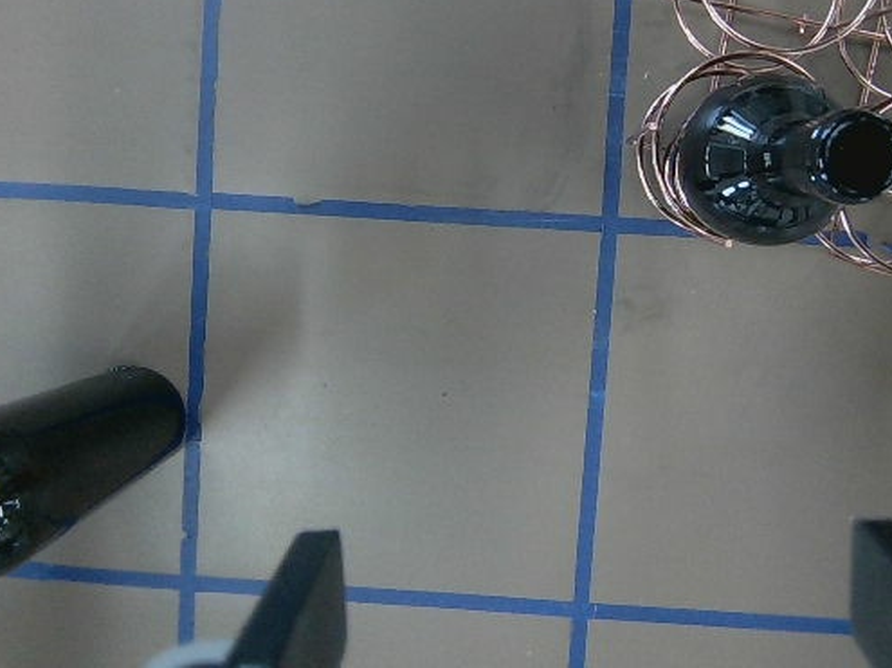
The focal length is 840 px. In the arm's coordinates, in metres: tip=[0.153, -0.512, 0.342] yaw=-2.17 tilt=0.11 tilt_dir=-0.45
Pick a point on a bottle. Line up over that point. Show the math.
Bottle: pixel (35, 460)
Where the gripper would land: (562, 327)
Error right in the picture ≈ -0.235 m
Error up in the picture ≈ -0.038 m
Picture right, in the arm's axes = (cos(yaw), sin(yaw)) = (cos(-2.17), sin(-2.17)) = (-0.564, -0.826)
Picture up, in the arm's axes = (-sin(yaw), cos(yaw)) = (0.826, -0.564)
Move = error right × picture right + error up × picture up = -0.235 × (-0.564, -0.826) + (-0.038) × (0.826, -0.564) = (0.101, 0.216) m
Target = tip + move = (0.153, -0.512) + (0.101, 0.216) = (0.254, -0.296) m
Distance to move = √(0.101² + 0.216²) = 0.238 m
Already lined up (within 0.02 m)? 0.238 ≥ 0.02, so no
